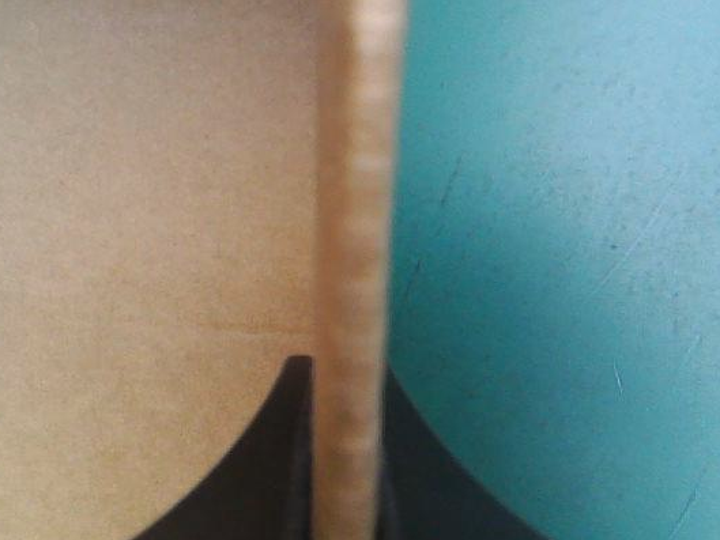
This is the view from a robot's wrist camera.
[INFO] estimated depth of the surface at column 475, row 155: 32.1 cm.
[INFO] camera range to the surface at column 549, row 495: 30.5 cm.
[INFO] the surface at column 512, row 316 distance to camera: 31.2 cm.
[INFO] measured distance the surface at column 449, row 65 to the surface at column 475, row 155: 4.7 cm.
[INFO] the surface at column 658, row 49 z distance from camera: 29.6 cm.
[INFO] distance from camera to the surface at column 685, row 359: 28.9 cm.
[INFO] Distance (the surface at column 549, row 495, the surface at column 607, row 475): 2.6 cm.
